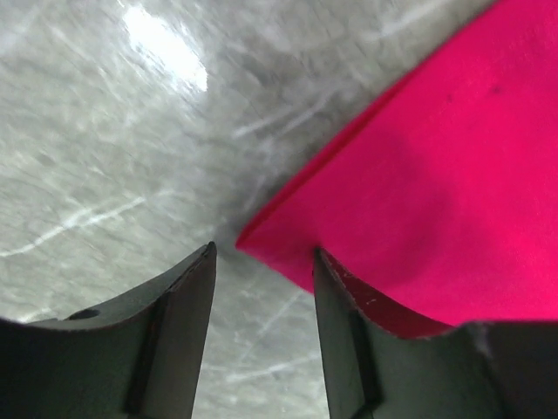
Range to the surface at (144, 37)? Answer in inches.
around 4.3 inches

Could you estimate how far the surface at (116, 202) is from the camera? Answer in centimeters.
around 14.6 centimeters

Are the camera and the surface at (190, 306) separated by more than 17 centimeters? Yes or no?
no

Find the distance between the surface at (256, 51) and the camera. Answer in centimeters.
around 11.1 centimeters

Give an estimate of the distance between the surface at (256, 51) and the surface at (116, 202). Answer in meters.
around 0.086 meters

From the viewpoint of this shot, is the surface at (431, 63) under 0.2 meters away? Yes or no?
yes

